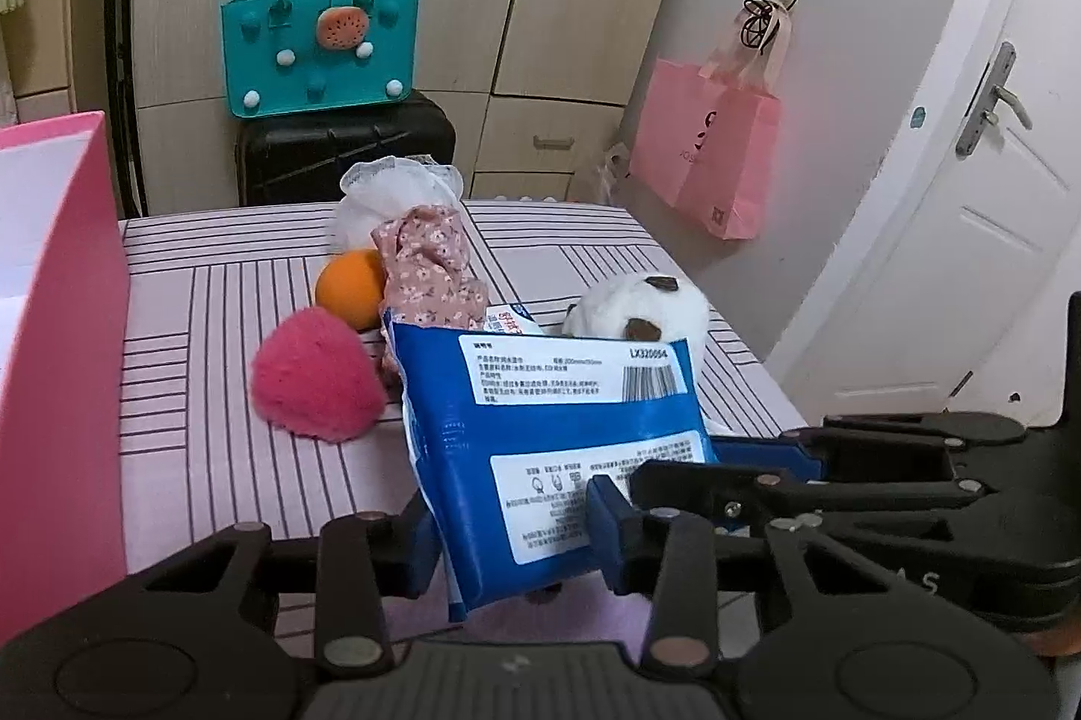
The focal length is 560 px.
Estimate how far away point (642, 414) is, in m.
0.179
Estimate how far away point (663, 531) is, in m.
0.108
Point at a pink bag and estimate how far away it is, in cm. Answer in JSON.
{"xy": [712, 119], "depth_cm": 87.2}
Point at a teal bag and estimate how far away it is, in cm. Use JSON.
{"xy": [326, 42], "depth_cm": 67.3}
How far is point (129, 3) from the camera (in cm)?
61.4
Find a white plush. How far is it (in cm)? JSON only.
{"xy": [624, 298], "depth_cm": 26.2}
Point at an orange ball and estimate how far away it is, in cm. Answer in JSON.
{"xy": [350, 284], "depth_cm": 27.3}
